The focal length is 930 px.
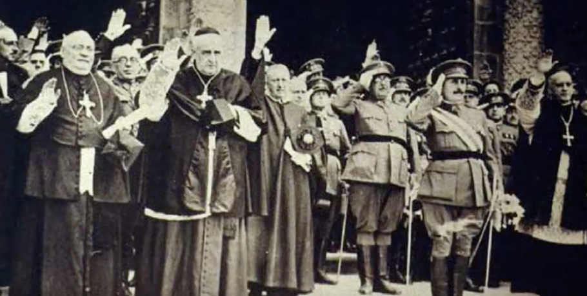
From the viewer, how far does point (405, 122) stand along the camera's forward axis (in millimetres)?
7836

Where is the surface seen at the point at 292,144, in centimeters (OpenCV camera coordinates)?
(-1, -3, 729)

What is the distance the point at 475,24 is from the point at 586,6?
1304 millimetres

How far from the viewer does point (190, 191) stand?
250 inches

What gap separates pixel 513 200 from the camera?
798 centimetres

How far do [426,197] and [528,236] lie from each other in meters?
0.95

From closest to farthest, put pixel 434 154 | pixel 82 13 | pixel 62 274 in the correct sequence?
pixel 62 274, pixel 434 154, pixel 82 13

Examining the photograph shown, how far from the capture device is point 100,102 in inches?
254

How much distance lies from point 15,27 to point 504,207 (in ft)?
14.8

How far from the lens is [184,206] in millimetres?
6336

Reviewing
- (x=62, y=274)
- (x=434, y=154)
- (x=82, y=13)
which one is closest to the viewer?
(x=62, y=274)

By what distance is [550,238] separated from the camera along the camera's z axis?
283 inches

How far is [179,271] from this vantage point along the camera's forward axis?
631 cm

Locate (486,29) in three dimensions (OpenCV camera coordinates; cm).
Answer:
(233, -144, 1123)

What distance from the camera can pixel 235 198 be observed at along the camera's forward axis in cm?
648

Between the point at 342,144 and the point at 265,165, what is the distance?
1318 millimetres

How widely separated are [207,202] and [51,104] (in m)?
1.24

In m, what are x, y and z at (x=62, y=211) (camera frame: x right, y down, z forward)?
(-1.56, 0.43, 6.24)

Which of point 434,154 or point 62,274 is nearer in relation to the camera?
point 62,274

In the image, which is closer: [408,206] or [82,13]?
[408,206]

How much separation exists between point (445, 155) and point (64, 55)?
2968 mm

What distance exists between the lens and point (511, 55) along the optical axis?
37.2ft

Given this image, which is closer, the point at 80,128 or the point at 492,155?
the point at 80,128
